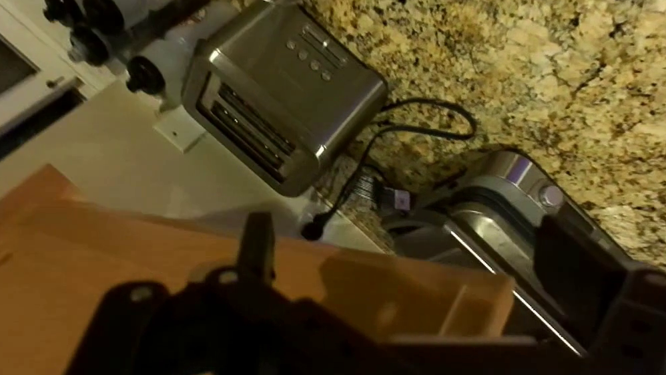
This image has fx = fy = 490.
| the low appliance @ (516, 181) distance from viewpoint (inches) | 28.6 |
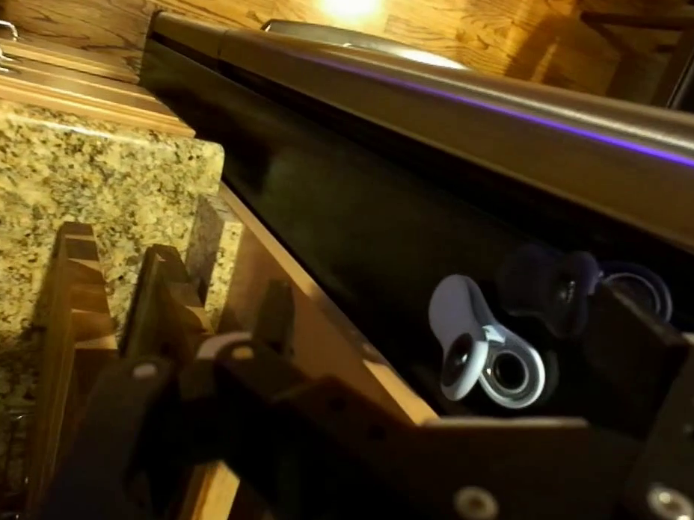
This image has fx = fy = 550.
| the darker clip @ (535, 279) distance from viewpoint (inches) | 9.5 |
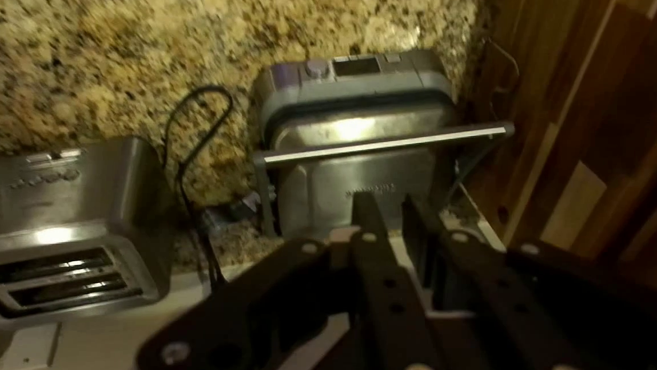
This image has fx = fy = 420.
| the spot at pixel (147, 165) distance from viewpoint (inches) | 25.0 |
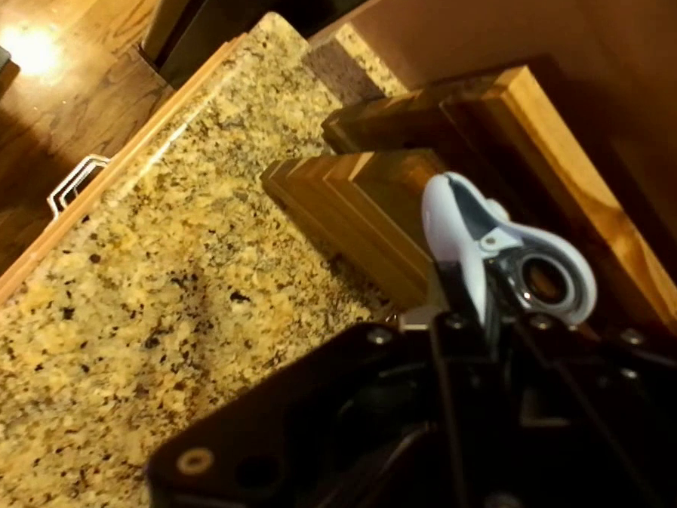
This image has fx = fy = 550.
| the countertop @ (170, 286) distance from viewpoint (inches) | 22.5 |
